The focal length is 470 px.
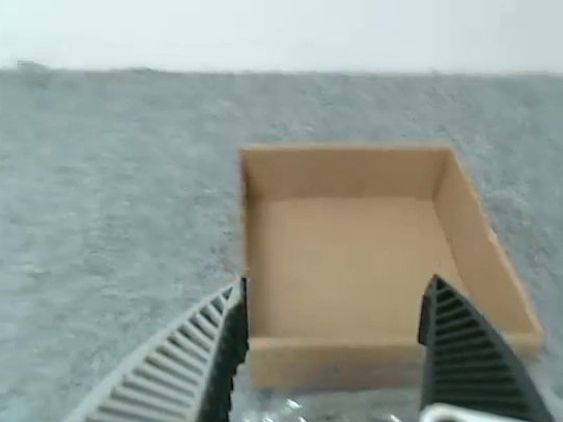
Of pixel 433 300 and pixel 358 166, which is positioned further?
pixel 358 166

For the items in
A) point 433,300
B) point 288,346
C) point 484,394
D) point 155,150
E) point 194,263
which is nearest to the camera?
point 484,394

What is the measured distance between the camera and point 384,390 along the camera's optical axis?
25.6 centimetres

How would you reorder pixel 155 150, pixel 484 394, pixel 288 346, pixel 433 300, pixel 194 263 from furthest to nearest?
pixel 155 150 > pixel 194 263 > pixel 288 346 > pixel 433 300 > pixel 484 394

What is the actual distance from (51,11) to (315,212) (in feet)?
1.062

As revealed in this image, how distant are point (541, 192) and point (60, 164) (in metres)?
0.400

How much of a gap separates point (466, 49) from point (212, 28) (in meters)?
0.270

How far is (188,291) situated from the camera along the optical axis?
0.296m

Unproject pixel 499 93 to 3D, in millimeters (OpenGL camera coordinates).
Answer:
(229, 123, -488)

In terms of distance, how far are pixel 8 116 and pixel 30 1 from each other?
0.382 ft

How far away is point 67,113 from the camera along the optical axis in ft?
1.393

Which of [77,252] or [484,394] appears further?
[77,252]

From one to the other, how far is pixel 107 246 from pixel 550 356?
298 millimetres

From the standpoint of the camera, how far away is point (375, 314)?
300 mm

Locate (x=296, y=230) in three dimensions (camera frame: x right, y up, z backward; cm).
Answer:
(1.1, -1.5, -34.4)

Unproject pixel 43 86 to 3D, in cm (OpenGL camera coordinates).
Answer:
(-22.2, 11.6, -44.7)

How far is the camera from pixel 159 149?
0.399 metres

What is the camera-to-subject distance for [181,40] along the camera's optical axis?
19.15 inches

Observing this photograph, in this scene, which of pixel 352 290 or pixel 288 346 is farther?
pixel 352 290

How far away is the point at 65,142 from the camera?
39.8 centimetres

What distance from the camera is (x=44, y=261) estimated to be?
0.306 m

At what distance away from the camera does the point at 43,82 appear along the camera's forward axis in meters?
0.452

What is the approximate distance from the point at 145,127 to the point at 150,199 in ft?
0.324
